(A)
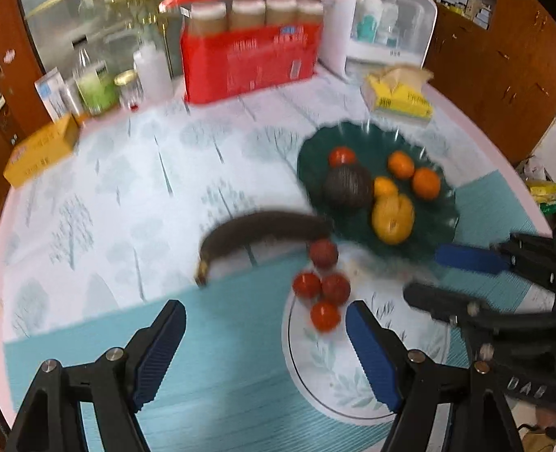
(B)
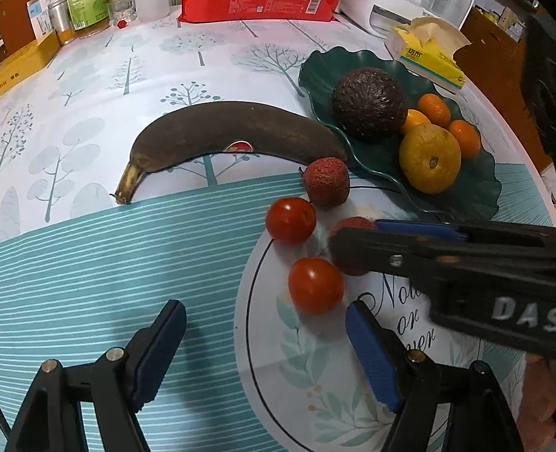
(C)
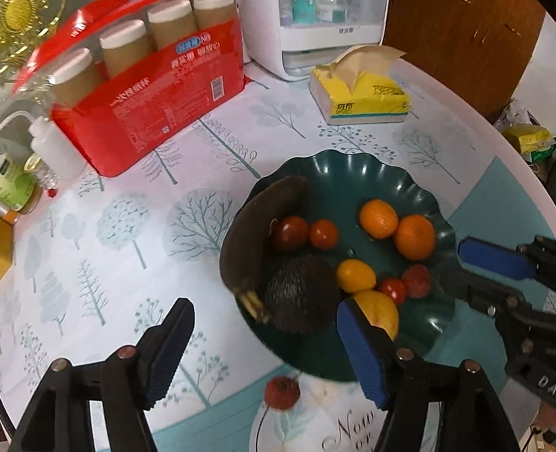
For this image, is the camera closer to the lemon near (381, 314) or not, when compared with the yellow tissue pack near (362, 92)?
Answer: Yes
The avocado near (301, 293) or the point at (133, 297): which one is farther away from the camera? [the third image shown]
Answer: The point at (133, 297)
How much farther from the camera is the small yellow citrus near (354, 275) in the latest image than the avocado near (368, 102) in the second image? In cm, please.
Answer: 5.6 cm
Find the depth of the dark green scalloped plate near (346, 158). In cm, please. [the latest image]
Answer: Around 27.9 cm
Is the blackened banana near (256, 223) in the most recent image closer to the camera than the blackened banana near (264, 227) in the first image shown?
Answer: Yes
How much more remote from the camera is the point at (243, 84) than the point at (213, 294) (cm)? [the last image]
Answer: Around 14.9 cm
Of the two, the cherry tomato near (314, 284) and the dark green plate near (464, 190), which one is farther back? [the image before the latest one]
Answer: The dark green plate
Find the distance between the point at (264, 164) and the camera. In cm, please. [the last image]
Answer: Around 30.8 cm
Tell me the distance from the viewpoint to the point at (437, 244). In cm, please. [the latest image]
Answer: Around 23.5 cm
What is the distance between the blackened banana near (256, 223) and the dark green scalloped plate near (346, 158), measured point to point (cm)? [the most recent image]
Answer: Around 14.0 cm
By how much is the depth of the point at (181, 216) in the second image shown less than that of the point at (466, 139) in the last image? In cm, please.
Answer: 19.7 cm
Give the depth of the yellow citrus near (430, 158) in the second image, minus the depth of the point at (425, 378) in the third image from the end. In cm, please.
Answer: 9.2 cm
